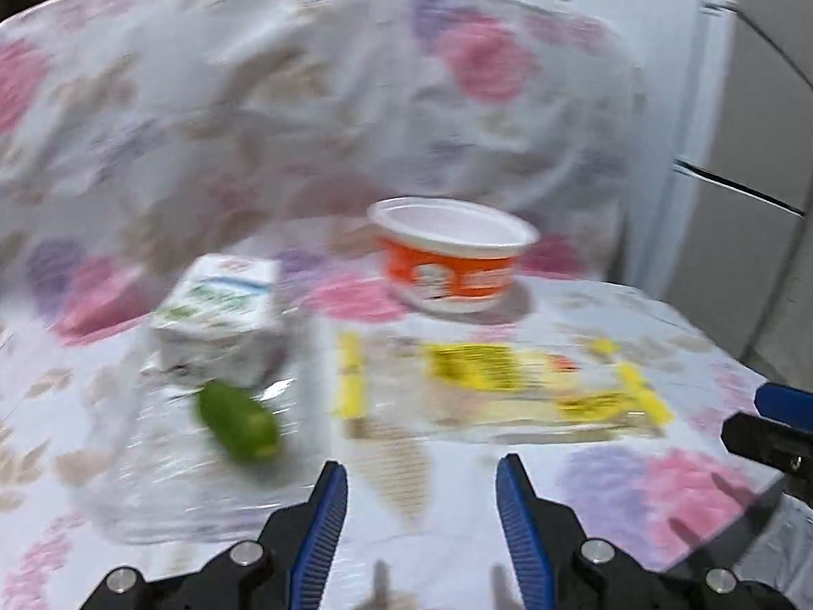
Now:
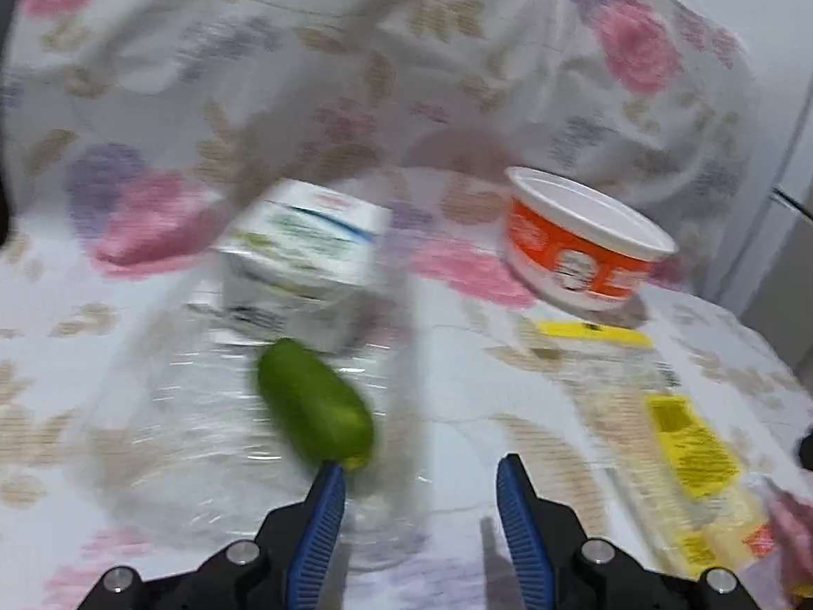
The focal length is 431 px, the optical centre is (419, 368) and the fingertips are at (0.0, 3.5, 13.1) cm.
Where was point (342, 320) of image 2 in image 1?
[254, 358]
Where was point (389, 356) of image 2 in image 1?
[296, 381]
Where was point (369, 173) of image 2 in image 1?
[262, 230]
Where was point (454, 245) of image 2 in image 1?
[345, 277]
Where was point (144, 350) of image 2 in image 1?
[103, 403]
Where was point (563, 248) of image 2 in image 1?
[417, 264]
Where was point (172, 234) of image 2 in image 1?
[110, 305]
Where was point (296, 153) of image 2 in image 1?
[197, 225]
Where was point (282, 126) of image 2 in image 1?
[180, 206]
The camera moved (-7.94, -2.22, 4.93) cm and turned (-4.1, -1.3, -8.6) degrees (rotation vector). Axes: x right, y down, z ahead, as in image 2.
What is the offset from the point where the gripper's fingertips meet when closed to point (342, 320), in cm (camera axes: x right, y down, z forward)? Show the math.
Same point in image 1: (254, 358)
Lens distortion: too large to triangulate
Depth ≈ 20.2 cm
Right of the camera = (x − centre x) × depth / focal length = (342 − 419) × 20.2 / 431 = -3.6 cm
Down from the camera = (y − centre y) × depth / focal length = (320 − 368) × 20.2 / 431 = -2.2 cm
From the fingertips = (right, down, depth) − fingertips = (-3.6, -2.2, 20.2) − (0.0, 3.5, 13.1) = (-3.6, -5.7, 7.1) cm
Would the fingertips close on that exact spot? no
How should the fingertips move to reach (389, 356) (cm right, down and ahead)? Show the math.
Same point in image 1: (296, 381)
Lens distortion: too large to triangulate
Depth ≈ 21.9 cm
Right of the camera = (x − centre x) × depth / focal length = (389 − 419) × 21.9 / 431 = -1.5 cm
Down from the camera = (y − centre y) × depth / focal length = (356 − 368) × 21.9 / 431 = -0.6 cm
From the fingertips = (right, down, depth) − fingertips = (-1.5, -0.6, 21.9) − (0.0, 3.5, 13.1) = (-1.5, -4.1, 8.8) cm
Would the fingertips close on that exact spot? no
